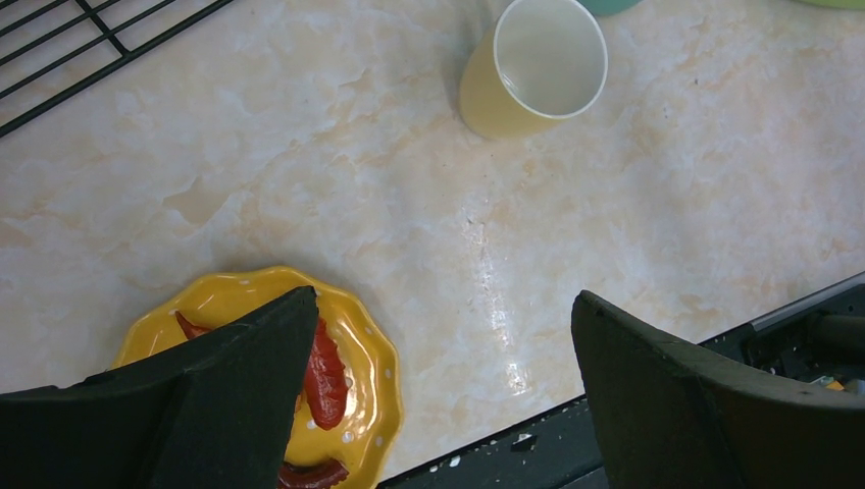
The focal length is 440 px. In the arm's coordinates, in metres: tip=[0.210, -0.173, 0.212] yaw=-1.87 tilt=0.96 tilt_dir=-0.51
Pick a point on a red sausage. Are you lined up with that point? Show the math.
Red sausage: at (325, 387)
Where the gripper would land if it went straight down: (366, 283)
Error right in the image ≈ -0.031 m
Error up in the image ≈ -0.069 m
Image right, in the arm's axes = (cos(yaw), sin(yaw)) = (cos(-1.87), sin(-1.87)) = (-0.295, -0.956)
Image up, in the arm's axes = (-sin(yaw), cos(yaw)) = (0.956, -0.295)
Move = error right * image right + error up * image up = -0.031 * (-0.295, -0.956) + (-0.069) * (0.956, -0.295) = (-0.057, 0.050) m
Target = tip + move = (0.210, -0.173) + (-0.057, 0.050) = (0.153, -0.123) m
Distance to move = sqrt((-0.057)^2 + 0.050^2) = 0.076 m
Lined up (within 0.02 m)? 0.076 >= 0.02, so no
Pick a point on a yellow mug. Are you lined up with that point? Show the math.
Yellow mug: at (532, 80)
Where the gripper would land if it went straight down: (366, 283)
Error right in the image ≈ 0.122 m
Error up in the image ≈ 0.158 m
Image right, in the arm's axes = (cos(yaw), sin(yaw)) = (cos(-1.87), sin(-1.87)) = (-0.295, -0.956)
Image up, in the arm's axes = (-sin(yaw), cos(yaw)) = (0.956, -0.295)
Move = error right * image right + error up * image up = 0.122 * (-0.295, -0.956) + 0.158 * (0.956, -0.295) = (0.115, -0.163) m
Target = tip + move = (0.210, -0.173) + (0.115, -0.163) = (0.325, -0.336) m
Distance to move = sqrt(0.115^2 + (-0.163)^2) = 0.199 m
Lined up (within 0.02 m)? 0.199 >= 0.02, so no
